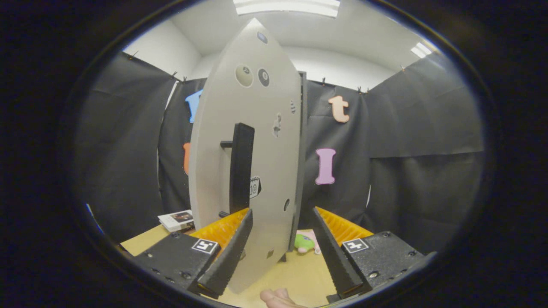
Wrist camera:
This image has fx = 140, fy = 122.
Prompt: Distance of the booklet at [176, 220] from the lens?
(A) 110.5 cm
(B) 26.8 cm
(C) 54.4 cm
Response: (C)

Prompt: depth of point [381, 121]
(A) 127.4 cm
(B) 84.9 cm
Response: (B)

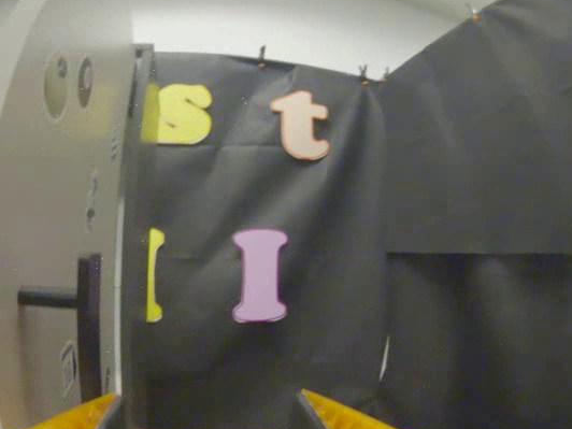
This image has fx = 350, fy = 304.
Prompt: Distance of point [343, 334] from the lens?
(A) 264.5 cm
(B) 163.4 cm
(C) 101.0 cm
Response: (C)

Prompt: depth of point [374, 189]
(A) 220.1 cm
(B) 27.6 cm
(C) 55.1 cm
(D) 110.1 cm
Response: (D)

